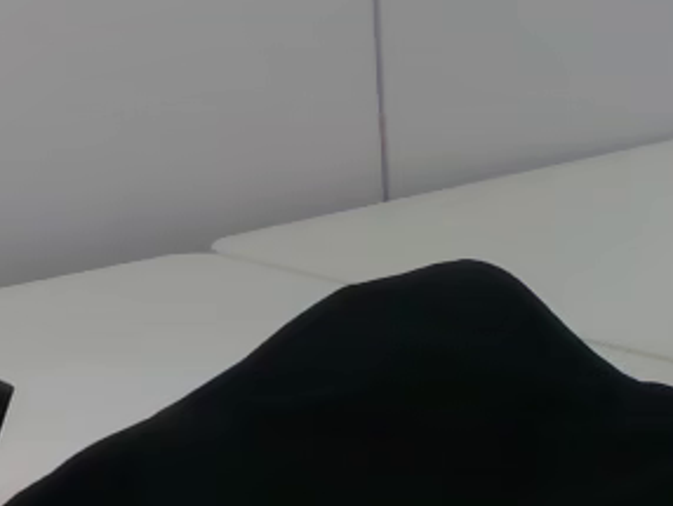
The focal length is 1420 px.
The camera is separated from the spot at pixel x=245, y=340 by 69 cm.
The spot at pixel x=532, y=271 lies at roughly 79 cm from the camera.
The spot at pixel x=443, y=90 sits 106 cm from the camera.
From the lens, the spot at pixel x=69, y=405 is about 61 cm away.
